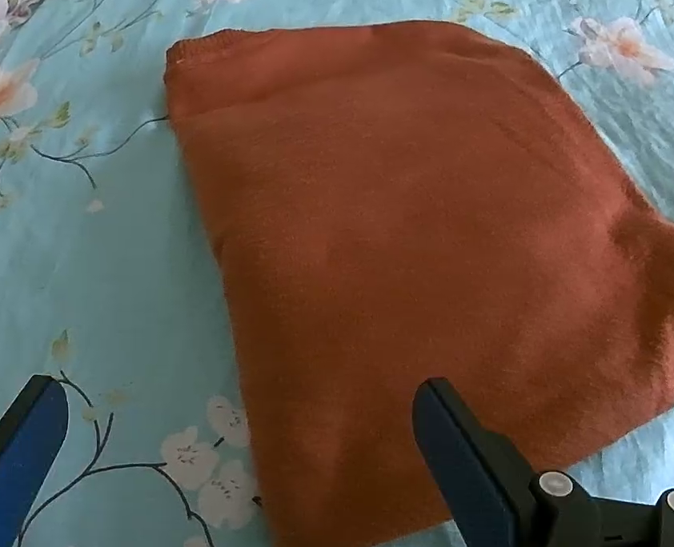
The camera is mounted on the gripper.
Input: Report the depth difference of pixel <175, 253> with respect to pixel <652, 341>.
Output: 6.4 cm.
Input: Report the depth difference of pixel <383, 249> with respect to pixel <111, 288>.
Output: -3.4 cm.
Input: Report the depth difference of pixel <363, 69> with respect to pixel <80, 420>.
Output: 10.4 cm.
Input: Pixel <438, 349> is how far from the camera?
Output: 18.7 cm.
